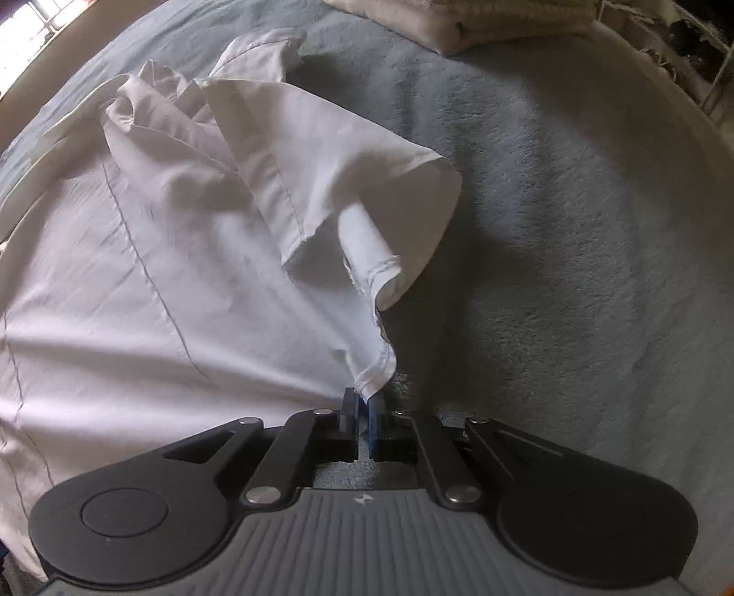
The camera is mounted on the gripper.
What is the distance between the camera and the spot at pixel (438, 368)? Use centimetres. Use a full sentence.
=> The scene depth at the spot at pixel (438, 368) is 14.4 cm.
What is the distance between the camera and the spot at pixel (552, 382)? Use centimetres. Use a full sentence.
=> The scene depth at the spot at pixel (552, 382) is 13.3 cm.
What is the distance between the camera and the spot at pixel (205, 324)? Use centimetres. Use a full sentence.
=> The scene depth at the spot at pixel (205, 324) is 15.1 cm.
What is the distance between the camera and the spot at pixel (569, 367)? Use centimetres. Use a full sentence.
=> The scene depth at the spot at pixel (569, 367) is 13.2 cm.
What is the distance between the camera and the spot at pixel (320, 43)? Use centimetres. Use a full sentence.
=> The scene depth at the spot at pixel (320, 43) is 22.0 cm.
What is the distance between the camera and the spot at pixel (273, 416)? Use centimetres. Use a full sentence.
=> The scene depth at the spot at pixel (273, 416) is 13.6 cm.
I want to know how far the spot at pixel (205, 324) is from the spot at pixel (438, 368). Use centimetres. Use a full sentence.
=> In the real scene, the spot at pixel (205, 324) and the spot at pixel (438, 368) are separated by 10.9 cm, point to point.
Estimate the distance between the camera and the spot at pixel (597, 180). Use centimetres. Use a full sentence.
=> From the viewpoint of this photo, the spot at pixel (597, 180) is 14.9 cm away.
